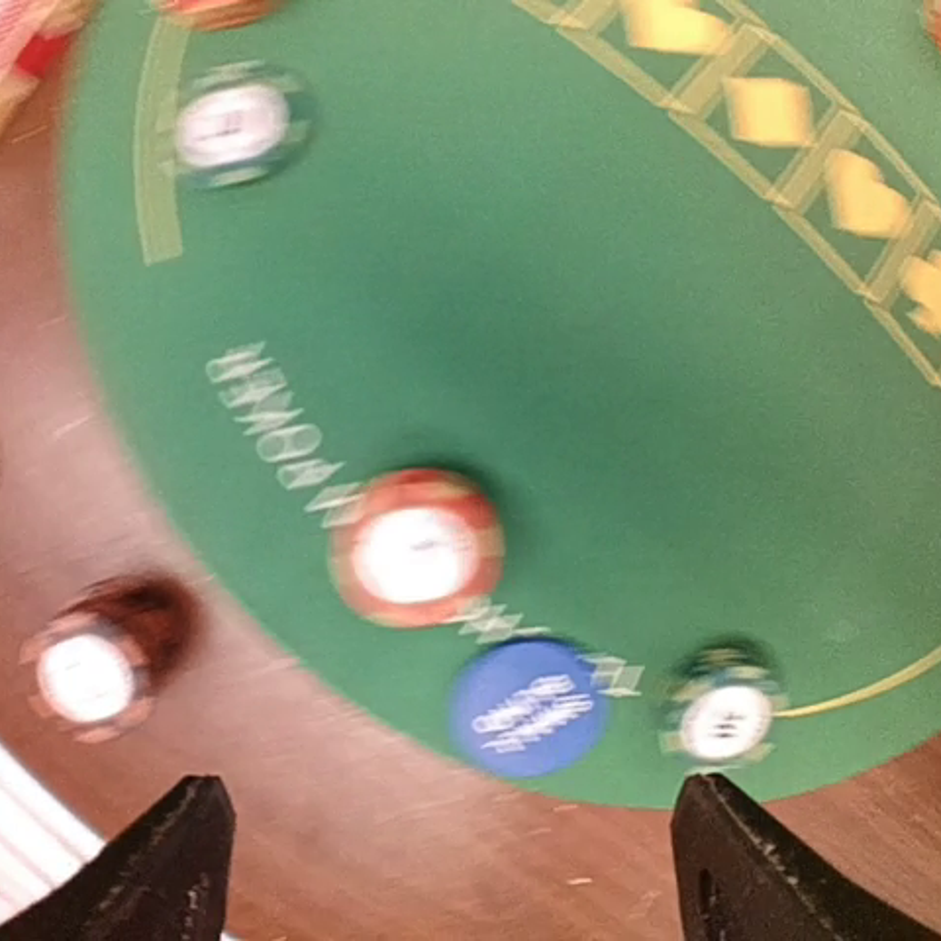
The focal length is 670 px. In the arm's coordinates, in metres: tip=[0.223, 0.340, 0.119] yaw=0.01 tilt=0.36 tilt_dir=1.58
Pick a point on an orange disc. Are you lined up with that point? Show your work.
Orange disc: at (418, 557)
Where the gripper would land: (451, 627)
Gap right in the picture ≈ -0.008 m
Gap up in the picture ≈ 0.026 m
Picture right, in the arm's axes = (cos(yaw), sin(yaw)) = (cos(0.01), sin(0.01)) = (1.000, 0.010)
Picture up, in the arm's axes = (-sin(yaw), cos(yaw)) = (-0.010, 1.000)
Move = gap right × picture right + gap up × picture up = -0.008 × (1.000, 0.010) + 0.026 × (-0.010, 1.000) = (-0.008, 0.026) m
New position = tip + move = (0.223, 0.340) + (-0.008, 0.026) = (0.215, 0.366) m
Length of the move = √((-0.008)² + 0.026²) = 0.027 m
Lined up (within 0.02 m)? 0.027 ≥ 0.02, so no
